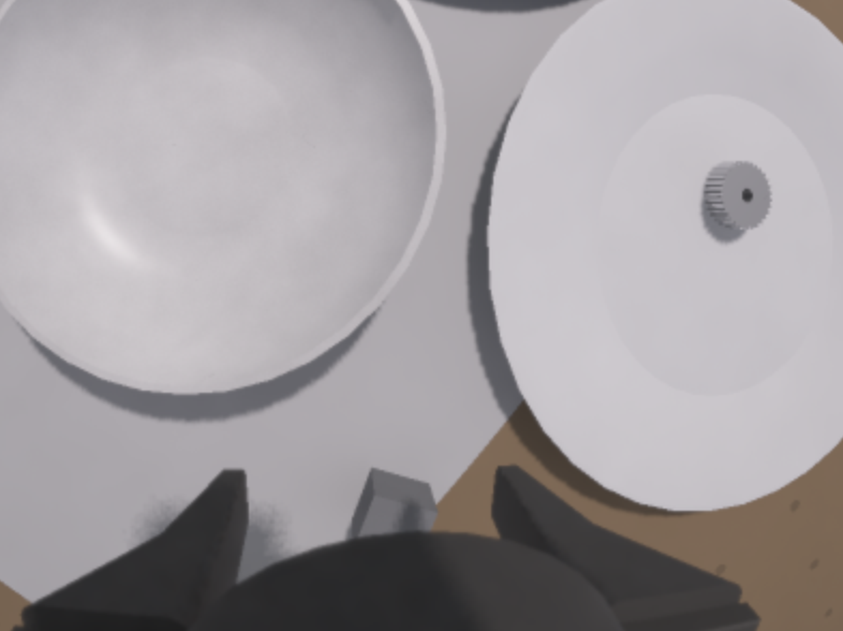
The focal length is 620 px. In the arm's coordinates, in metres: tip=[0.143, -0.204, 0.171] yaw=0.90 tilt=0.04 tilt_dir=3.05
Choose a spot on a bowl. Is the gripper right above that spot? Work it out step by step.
Bowl: at (200, 144)
Going straight down, the gripper lands at: (360, 379)
Gap right in the image ≈ -0.061 m
Gap up in the image ≈ 0.095 m
Image right, in the arm's axes = (cos(yaw), sin(yaw)) = (cos(0.90), sin(0.90)) = (0.622, 0.783)
Image up, in the arm's axes = (-sin(yaw), cos(yaw)) = (-0.783, 0.622)
Move = gap right × image right + gap up × image up = -0.061 × (0.622, 0.783) + 0.095 × (-0.783, 0.622) = (-0.112, 0.011) m
Goal = tip + move = (0.143, -0.204) + (-0.112, 0.011) = (0.031, -0.193) m
Length of the move = √((-0.112)² + 0.011²) = 0.113 m
Lined up (within 0.02 m)? 0.113 ≥ 0.02, so no
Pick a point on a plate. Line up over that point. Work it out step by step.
Plate: at (678, 297)
Going straight down, the gripper lands at: (360, 379)
Gap right in the image ≈ 0.137 m
Gap up in the image ≈ 0.038 m
Image right, in the arm's axes = (cos(yaw), sin(yaw)) = (cos(0.90), sin(0.90)) = (0.622, 0.783)
Image up, in the arm's axes = (-sin(yaw), cos(yaw)) = (-0.783, 0.622)
Move = gap right × image right + gap up × image up = 0.137 × (0.622, 0.783) + 0.038 × (-0.783, 0.622) = (0.055, 0.131) m
Goal = tip + move = (0.143, -0.204) + (0.055, 0.131) = (0.198, -0.073) m
Length of the move = √(0.055² + 0.131²) = 0.142 m
Lined up already (within 0.02 m)? 0.142 ≥ 0.02, so no
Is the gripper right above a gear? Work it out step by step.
Gear: at (738, 194)
Going straight down, the gripper lands at: (360, 379)
Gap right in the image ≈ 0.156 m
Gap up in the image ≈ 0.084 m
Image right, in the arm's axes = (cos(yaw), sin(yaw)) = (cos(0.90), sin(0.90)) = (0.622, 0.783)
Image up, in the arm's axes = (-sin(yaw), cos(yaw)) = (-0.783, 0.622)
Move = gap right × image right + gap up × image up = 0.156 × (0.622, 0.783) + 0.084 × (-0.783, 0.622) = (0.031, 0.174) m
Goal = tip + move = (0.143, -0.204) + (0.031, 0.174) = (0.174, -0.030) m
Length of the move = √(0.031² + 0.174²) = 0.177 m
Lined up (within 0.02 m)? 0.177 ≥ 0.02, so no
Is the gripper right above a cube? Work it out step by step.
Cube: at (393, 505)
Going straight down, the gripper lands at: (360, 379)
Gap right in the image ≈ 0.012 m
Gap up in the image ≈ -0.043 m
Image right, in the arm's axes = (cos(yaw), sin(yaw)) = (cos(0.90), sin(0.90)) = (0.622, 0.783)
Image up, in the arm's axes = (-sin(yaw), cos(yaw)) = (-0.783, 0.622)
Move = gap right × image right + gap up × image up = 0.012 × (0.622, 0.783) + (-0.043) × (-0.783, 0.622) = (0.041, -0.017) m
Goal = tip + move = (0.143, -0.204) + (0.041, -0.017) = (0.184, -0.221) m
Length of the move = √(0.041² + (-0.017)²) = 0.044 m
Lined up (within 0.02 m)? 0.044 ≥ 0.02, so no
